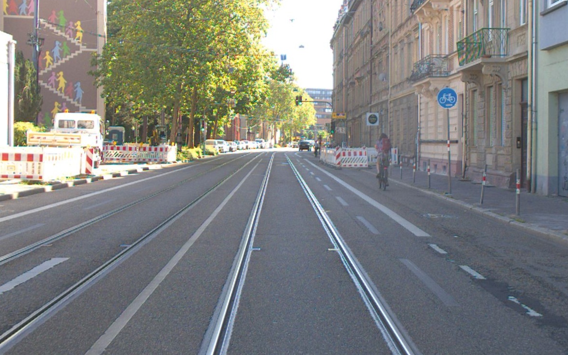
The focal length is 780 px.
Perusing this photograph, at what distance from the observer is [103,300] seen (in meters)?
7.53

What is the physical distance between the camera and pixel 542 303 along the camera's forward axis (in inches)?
312

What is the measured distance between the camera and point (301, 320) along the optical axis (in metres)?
6.88

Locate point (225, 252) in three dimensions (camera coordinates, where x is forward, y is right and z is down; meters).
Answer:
(11.02, -0.82, 0.99)

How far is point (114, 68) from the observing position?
176 ft

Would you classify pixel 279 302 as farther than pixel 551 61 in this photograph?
No

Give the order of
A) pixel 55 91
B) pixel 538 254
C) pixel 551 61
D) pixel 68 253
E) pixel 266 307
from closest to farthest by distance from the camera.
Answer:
pixel 266 307, pixel 68 253, pixel 538 254, pixel 551 61, pixel 55 91

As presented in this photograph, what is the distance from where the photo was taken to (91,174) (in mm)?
32310

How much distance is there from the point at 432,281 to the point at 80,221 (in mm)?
8065

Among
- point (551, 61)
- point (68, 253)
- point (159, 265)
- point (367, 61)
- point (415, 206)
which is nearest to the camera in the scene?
point (159, 265)

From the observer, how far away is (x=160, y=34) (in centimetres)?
5008

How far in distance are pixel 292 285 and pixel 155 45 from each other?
140ft

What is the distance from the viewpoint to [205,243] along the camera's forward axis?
11826 millimetres

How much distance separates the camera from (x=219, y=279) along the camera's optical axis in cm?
883

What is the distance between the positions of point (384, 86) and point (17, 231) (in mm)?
44909

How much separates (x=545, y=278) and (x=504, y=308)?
202cm

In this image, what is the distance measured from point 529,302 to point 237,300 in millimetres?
2979

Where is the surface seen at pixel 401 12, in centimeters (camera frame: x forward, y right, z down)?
(4840, 736, -981)

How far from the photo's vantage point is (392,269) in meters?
9.74

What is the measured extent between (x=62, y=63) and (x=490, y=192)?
40.8 meters

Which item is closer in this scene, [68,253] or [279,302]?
[279,302]

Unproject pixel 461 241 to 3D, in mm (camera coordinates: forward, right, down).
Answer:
(12753, 2887, 992)

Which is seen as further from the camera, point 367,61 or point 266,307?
point 367,61
